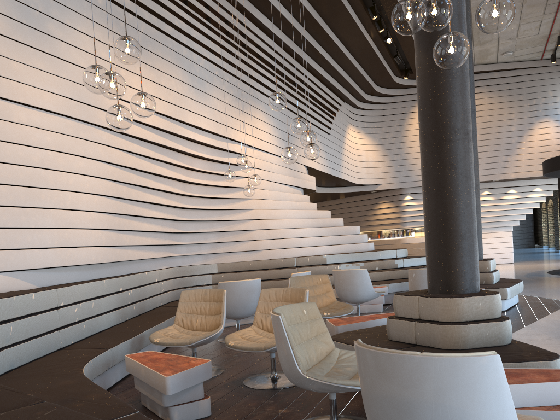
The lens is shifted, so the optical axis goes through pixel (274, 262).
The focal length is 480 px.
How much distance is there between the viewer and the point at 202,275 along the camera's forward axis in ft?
26.6

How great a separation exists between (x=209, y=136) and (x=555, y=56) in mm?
11725

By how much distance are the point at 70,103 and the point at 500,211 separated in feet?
48.7

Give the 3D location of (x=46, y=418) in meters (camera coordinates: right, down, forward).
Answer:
(-0.86, 0.59, 1.82)

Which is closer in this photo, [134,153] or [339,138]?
[134,153]

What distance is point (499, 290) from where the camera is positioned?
22.1ft

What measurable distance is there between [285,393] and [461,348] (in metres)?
1.35

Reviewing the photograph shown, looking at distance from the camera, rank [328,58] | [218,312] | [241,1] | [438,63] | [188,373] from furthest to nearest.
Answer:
[328,58]
[241,1]
[218,312]
[188,373]
[438,63]

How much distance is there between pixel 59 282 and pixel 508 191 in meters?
15.0

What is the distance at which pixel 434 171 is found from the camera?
139 inches

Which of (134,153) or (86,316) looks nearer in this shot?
(86,316)

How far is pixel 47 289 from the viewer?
4018mm

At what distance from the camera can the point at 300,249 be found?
882 cm

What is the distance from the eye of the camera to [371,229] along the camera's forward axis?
17.2m

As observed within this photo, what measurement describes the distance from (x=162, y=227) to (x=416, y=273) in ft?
11.4

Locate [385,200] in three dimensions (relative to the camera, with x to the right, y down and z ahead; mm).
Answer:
(3739, -2064, 16260)

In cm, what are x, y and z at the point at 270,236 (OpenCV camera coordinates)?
(-6, -46, 860)

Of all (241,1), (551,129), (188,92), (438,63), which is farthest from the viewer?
(551,129)

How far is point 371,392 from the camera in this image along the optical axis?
1797mm

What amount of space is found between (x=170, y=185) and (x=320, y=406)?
422 cm

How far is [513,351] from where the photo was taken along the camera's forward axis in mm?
3174

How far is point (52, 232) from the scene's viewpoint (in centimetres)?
441

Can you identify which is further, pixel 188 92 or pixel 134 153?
pixel 188 92
